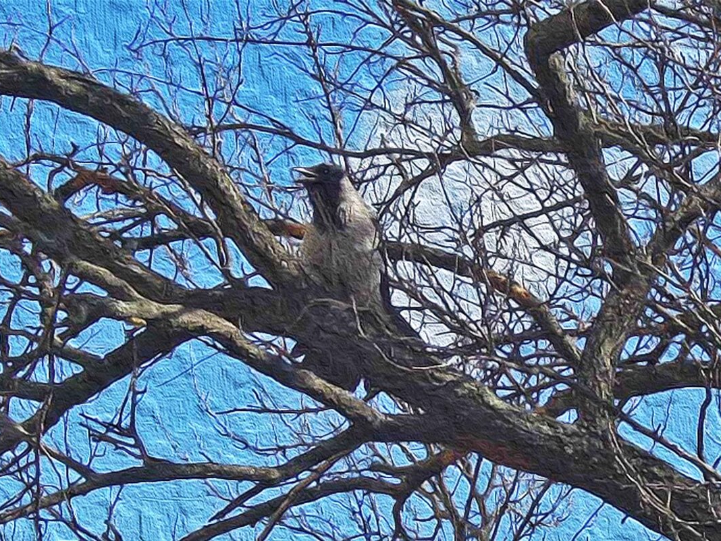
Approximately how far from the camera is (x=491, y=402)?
3.48 metres

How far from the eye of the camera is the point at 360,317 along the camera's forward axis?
369 cm

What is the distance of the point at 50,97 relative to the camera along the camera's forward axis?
3.55m

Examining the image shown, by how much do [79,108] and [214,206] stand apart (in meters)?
0.46

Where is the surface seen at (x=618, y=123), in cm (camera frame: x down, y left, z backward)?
(-42, -74, -372)

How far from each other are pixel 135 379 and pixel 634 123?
164cm

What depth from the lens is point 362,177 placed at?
439cm

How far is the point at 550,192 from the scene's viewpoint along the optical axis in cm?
365

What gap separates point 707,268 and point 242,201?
1.25m

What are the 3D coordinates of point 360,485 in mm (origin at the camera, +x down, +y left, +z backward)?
(698, 1, -4223)

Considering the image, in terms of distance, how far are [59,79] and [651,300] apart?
1.69 meters

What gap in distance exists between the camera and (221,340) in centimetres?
335

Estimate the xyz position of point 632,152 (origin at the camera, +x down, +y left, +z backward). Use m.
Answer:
(-0.33, -0.76, -3.63)

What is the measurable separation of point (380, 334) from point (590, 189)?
74cm

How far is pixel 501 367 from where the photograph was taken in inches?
131

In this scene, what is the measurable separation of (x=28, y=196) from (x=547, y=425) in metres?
1.52

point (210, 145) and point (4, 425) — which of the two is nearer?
point (4, 425)

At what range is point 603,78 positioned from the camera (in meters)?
3.42

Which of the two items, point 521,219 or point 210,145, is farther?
point 210,145

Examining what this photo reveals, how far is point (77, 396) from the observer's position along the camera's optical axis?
12.1 ft
